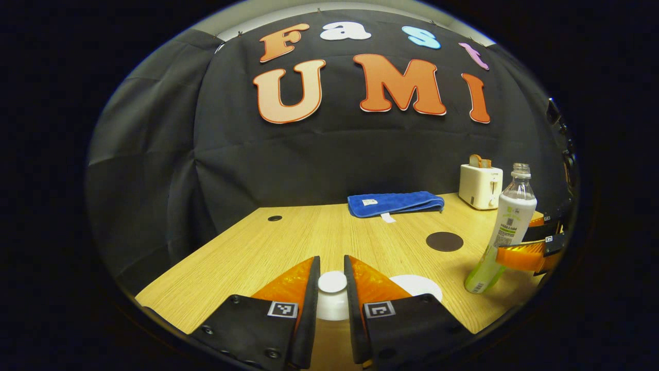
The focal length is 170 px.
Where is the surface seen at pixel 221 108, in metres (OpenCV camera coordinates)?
(-0.493, -0.413, 0.548)

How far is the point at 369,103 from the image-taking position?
0.544 meters

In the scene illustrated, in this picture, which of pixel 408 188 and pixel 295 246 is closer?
pixel 295 246

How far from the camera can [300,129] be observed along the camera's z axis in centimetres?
61.0

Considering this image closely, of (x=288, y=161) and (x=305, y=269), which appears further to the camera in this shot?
(x=288, y=161)

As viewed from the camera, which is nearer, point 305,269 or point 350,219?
point 305,269

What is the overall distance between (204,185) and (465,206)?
1107 mm

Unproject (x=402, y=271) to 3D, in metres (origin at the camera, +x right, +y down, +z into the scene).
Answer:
(0.131, 0.168, 0.241)

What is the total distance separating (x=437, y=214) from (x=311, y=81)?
73.6 cm

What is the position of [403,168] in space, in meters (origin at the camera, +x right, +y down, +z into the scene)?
(0.300, -0.092, 0.615)

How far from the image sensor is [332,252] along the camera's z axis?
1.134ft

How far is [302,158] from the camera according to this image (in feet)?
2.137

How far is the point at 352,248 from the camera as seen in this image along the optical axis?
0.355 m

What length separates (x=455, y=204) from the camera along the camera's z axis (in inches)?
19.56

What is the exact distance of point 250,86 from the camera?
21.40 inches

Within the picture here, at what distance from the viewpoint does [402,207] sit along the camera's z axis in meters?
0.522

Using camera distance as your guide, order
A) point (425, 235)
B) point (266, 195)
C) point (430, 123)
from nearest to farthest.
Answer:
point (425, 235) < point (430, 123) < point (266, 195)

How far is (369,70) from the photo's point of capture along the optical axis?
0.486 meters

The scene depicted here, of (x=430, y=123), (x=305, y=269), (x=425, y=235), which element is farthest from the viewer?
(x=430, y=123)

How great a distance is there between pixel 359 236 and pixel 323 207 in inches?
11.55

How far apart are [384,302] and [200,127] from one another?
0.880 meters

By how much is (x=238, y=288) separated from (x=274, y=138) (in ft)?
1.996

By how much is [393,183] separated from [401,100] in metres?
0.389
